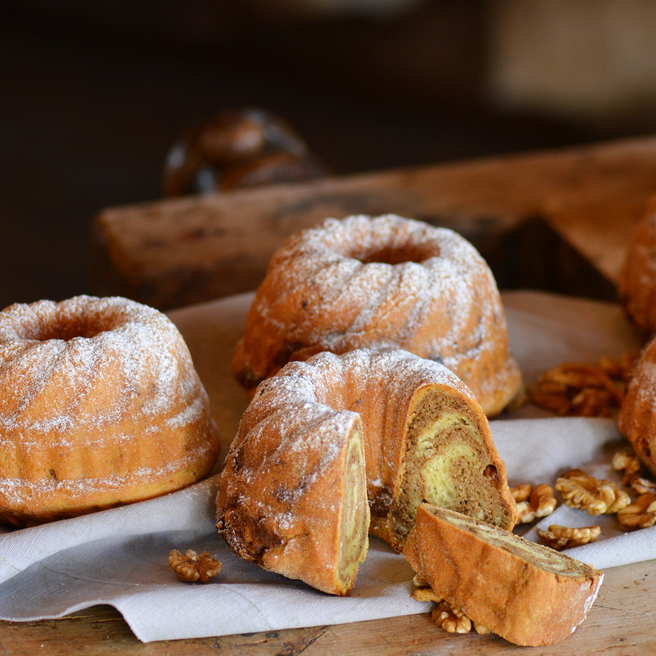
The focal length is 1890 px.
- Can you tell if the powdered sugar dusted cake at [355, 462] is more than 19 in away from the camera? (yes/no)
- Yes.
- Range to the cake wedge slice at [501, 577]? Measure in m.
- Approximately 0.871 m.
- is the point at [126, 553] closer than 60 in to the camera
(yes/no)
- Yes.
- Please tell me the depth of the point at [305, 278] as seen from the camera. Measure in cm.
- Approximately 101.1 cm.
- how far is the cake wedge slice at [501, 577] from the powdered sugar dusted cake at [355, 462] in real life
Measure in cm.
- Approximately 9.2 cm.
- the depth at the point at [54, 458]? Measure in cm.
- Approximately 91.9 cm.
